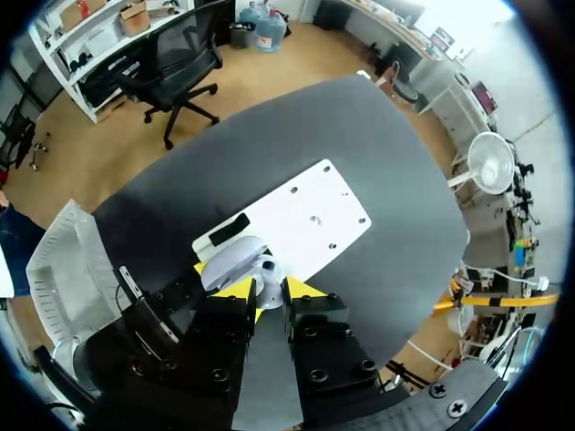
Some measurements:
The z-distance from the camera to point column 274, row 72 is 132 centimeters.
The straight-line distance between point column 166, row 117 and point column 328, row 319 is 156 centimeters.
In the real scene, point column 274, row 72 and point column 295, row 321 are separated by 178 centimeters, point to point.
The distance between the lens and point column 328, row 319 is 8 centimeters.
